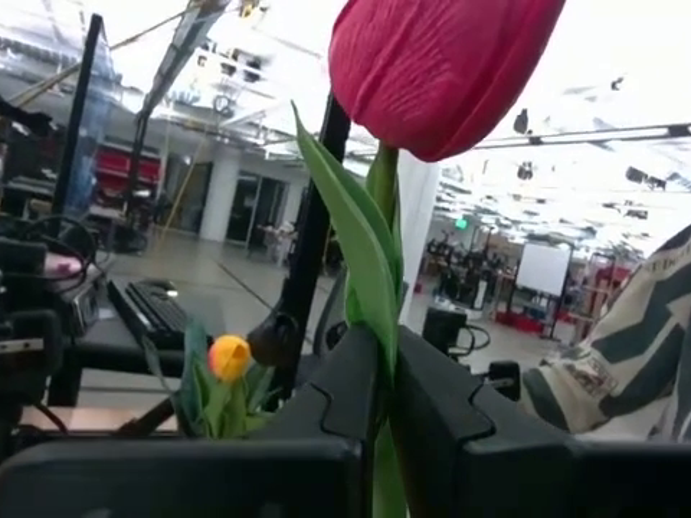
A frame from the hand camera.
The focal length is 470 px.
Give the depth of the spot at (x=488, y=236) relative to the camera. (in inches) Return JSON.
Answer: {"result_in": 200.2}
Which sits further from the lens, the spot at (x=187, y=140) or the spot at (x=399, y=353)? Return JSON.
Answer: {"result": "spot at (x=187, y=140)"}
Which is closer to the camera if you compare the spot at (x=351, y=74) and the spot at (x=41, y=276)? Return JSON.
Answer: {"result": "spot at (x=351, y=74)"}
At what distance from the camera does the spot at (x=517, y=130) appear (inches)? Return JSON.
Answer: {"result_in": 193.4}
Guess how far the spot at (x=212, y=327) is from the lens. (in inches) Return JSON.
Answer: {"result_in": 41.2}
